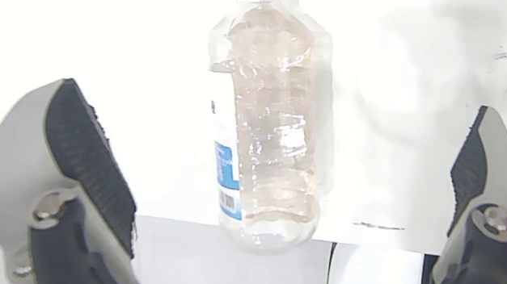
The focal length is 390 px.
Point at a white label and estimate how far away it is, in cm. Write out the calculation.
Position in the image: (223, 101)
Edges: (221, 73), (230, 223)
Size in the image = sqrt((230 - 221)^2 + (223 - 73)^2) = 150 px
Real size: about 9.3 cm
Distance from the camera = focal length * real size / size in the image = 390 * 9.3 / 150 = 24.2 cm
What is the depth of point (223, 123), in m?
0.224
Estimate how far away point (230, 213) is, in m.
0.235
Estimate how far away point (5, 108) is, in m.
0.331
